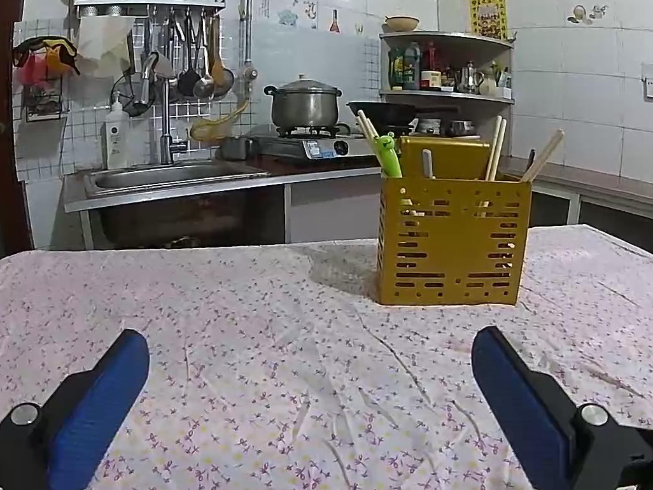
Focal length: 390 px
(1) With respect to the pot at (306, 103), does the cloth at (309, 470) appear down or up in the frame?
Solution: Down
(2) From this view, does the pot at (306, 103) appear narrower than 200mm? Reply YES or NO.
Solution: NO
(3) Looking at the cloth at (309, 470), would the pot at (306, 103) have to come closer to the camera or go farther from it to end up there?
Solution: Closer
